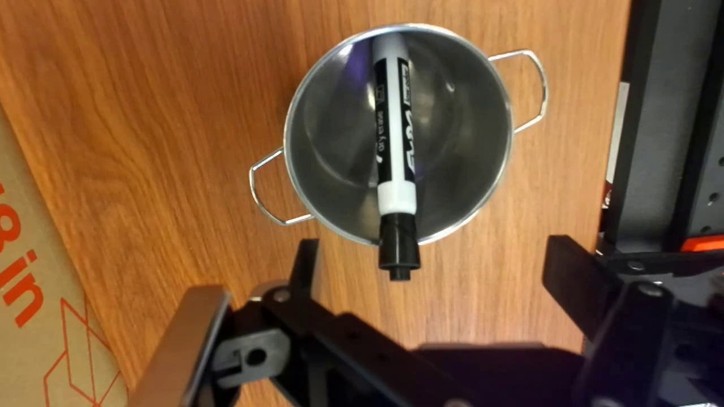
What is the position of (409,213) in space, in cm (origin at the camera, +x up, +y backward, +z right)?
(-0.4, -18.0, 2.1)

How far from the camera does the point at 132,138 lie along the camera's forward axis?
0.236 m

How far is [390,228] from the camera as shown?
0.578ft

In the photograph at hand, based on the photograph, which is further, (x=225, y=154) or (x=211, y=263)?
(x=211, y=263)

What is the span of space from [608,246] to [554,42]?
0.160 meters

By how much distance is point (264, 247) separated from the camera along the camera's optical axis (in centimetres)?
26.8

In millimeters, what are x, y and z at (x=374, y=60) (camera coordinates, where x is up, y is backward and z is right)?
(73, -209, 6)

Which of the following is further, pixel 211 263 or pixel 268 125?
pixel 211 263

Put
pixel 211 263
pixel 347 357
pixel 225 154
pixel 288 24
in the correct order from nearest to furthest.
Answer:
1. pixel 347 357
2. pixel 288 24
3. pixel 225 154
4. pixel 211 263

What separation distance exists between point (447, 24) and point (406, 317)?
0.631 feet

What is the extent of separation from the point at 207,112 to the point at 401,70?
0.112 m

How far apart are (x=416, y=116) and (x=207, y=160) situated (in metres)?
0.124

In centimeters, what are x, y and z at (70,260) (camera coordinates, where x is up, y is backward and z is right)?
(-3.6, -27.0, -19.0)

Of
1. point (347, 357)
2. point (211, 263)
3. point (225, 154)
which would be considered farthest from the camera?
point (211, 263)

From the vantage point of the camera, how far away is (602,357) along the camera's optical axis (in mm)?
81

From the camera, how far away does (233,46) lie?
22.1 centimetres

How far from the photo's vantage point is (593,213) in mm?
274

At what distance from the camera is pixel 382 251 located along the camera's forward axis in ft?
0.577

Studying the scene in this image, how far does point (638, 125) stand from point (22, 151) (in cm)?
38.0

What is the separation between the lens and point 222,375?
0.328 ft

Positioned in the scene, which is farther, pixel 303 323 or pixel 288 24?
pixel 288 24

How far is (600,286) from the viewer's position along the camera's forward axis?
12.4 cm

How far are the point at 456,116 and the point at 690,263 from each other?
0.644 ft
